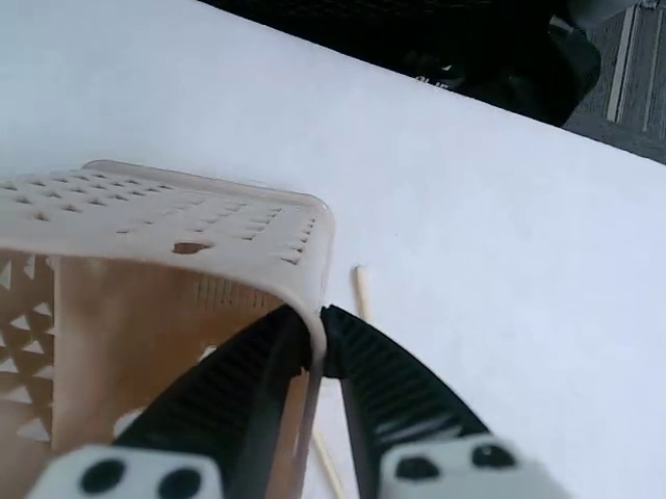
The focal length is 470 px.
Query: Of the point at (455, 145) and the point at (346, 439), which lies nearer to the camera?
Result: The point at (346, 439).
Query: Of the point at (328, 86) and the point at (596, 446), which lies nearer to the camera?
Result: The point at (596, 446).
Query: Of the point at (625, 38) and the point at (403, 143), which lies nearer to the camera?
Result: The point at (403, 143).
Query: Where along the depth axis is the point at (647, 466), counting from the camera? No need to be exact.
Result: ~256 mm.
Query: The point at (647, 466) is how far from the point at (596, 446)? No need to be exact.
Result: ~30 mm.
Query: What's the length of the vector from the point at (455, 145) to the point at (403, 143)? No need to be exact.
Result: ~35 mm.
